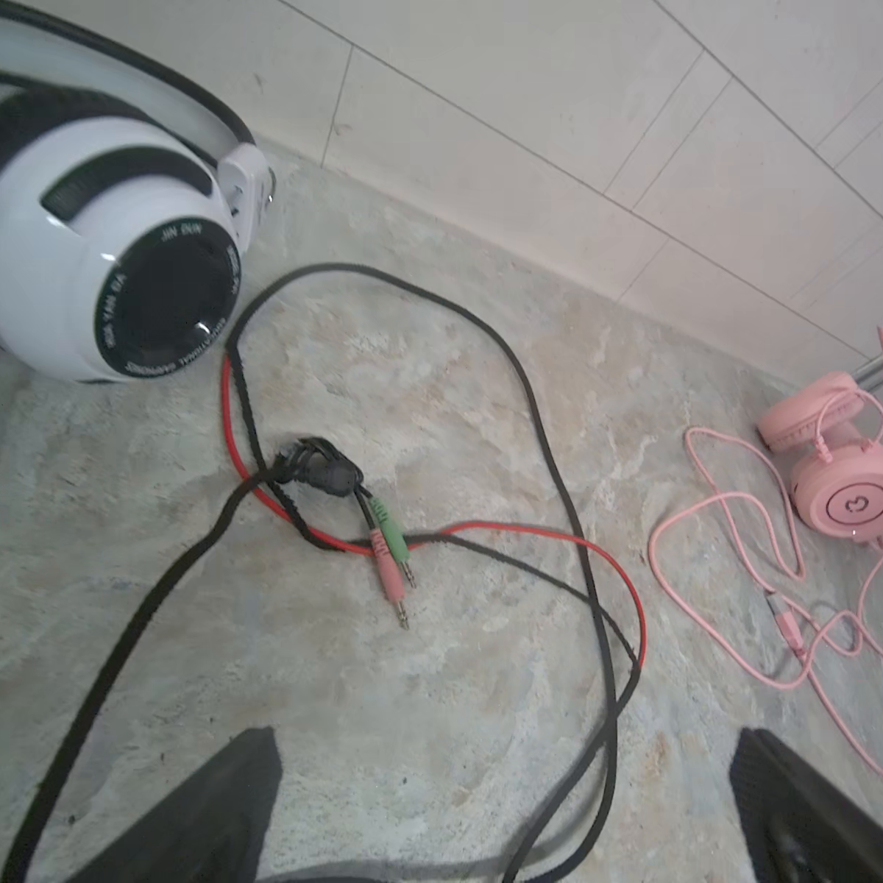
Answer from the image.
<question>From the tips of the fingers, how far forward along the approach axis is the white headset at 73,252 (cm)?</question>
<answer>11.1 centimetres</answer>
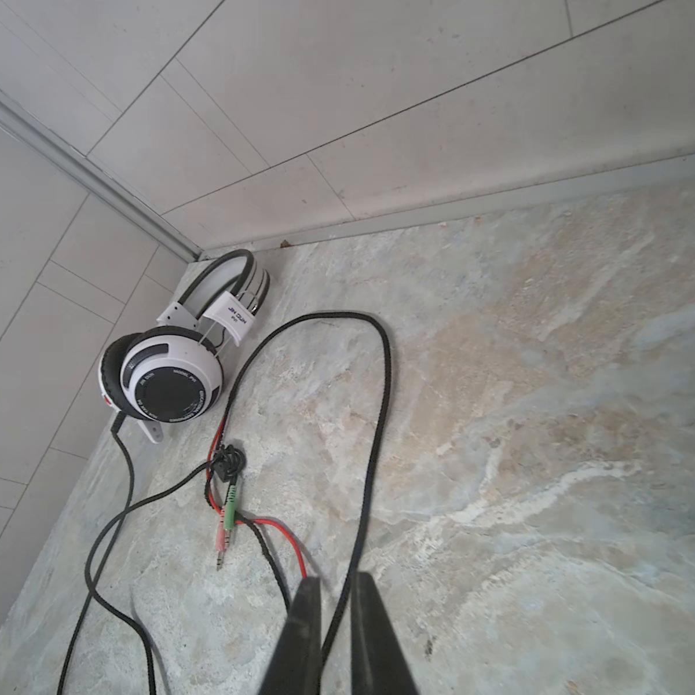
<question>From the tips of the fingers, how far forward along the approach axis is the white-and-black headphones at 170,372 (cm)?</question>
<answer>28.0 centimetres</answer>
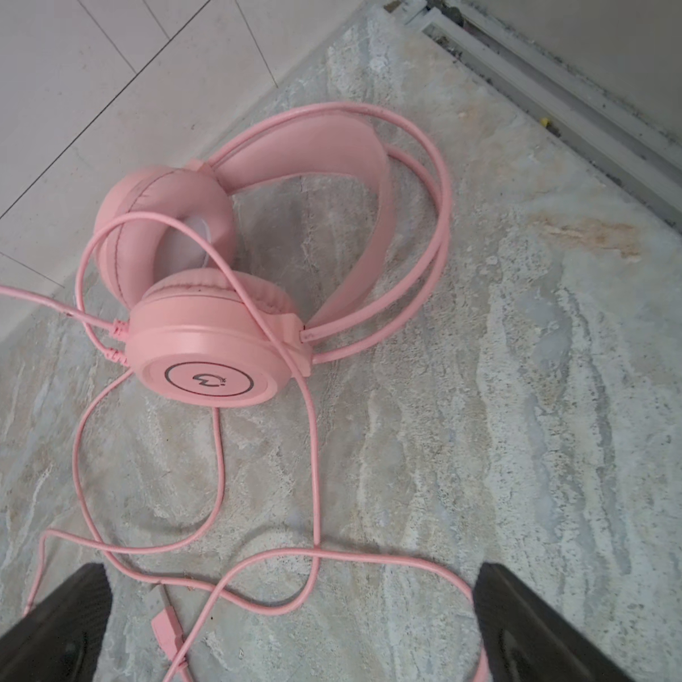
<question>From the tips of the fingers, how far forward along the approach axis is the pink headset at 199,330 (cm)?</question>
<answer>11.4 centimetres</answer>
